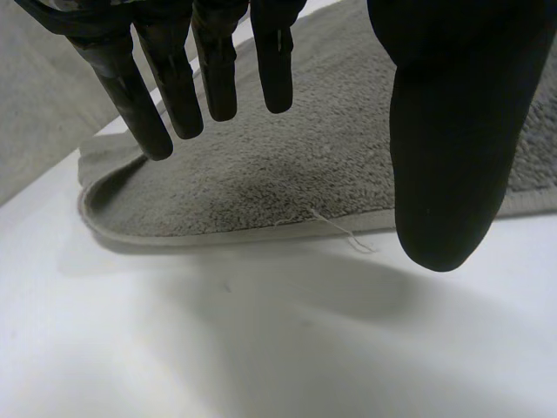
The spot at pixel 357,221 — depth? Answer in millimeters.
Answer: approx. 155 mm
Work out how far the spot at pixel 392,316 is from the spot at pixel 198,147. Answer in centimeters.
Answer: approx. 22 cm
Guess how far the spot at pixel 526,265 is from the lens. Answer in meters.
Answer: approx. 0.12 m
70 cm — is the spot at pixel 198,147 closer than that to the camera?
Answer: yep
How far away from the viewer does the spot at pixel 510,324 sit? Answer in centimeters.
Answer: approx. 10 cm
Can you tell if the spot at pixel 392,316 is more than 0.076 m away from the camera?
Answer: yep
